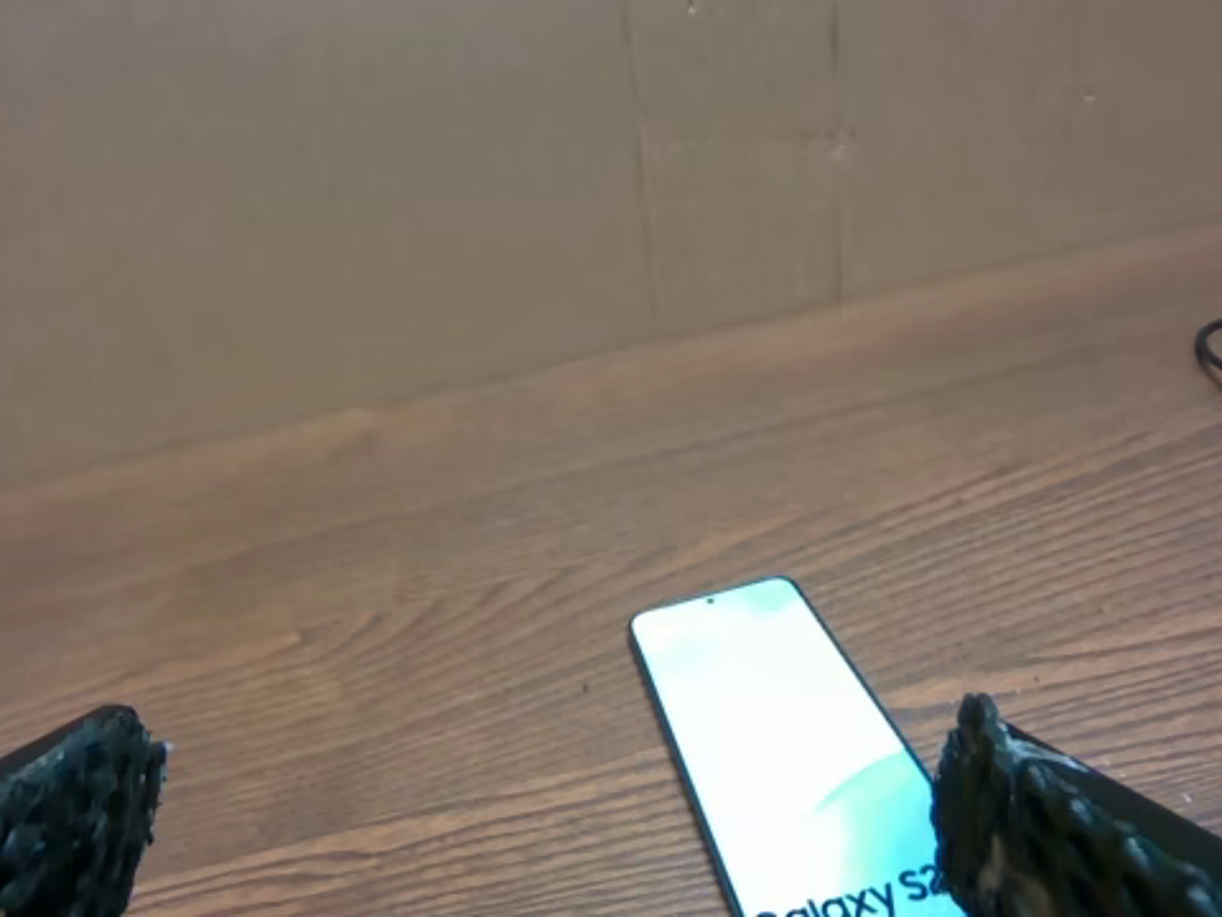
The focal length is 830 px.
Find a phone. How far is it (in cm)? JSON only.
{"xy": [800, 767], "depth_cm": 27.7}
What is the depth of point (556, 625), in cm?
37.3
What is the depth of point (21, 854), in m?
0.07
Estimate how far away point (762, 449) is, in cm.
47.3
